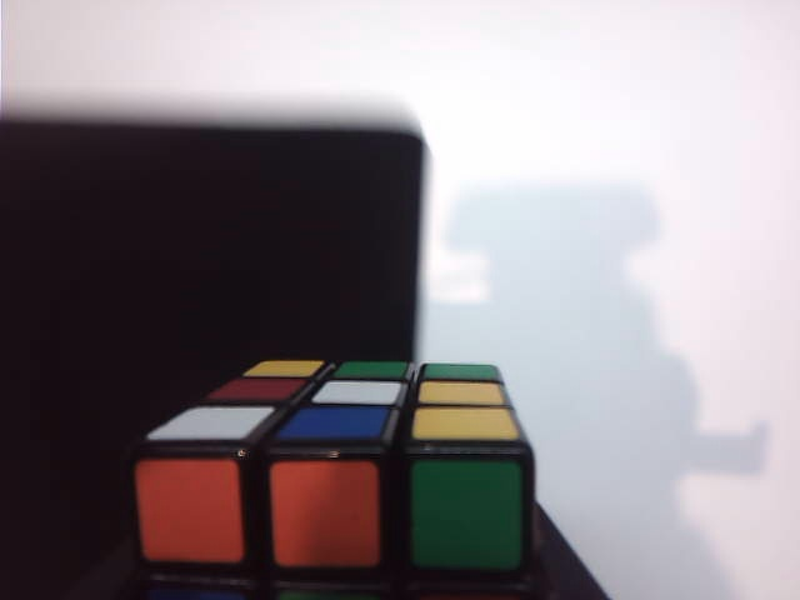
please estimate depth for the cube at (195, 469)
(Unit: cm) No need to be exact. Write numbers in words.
eight centimetres

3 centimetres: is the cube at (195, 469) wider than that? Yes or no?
no

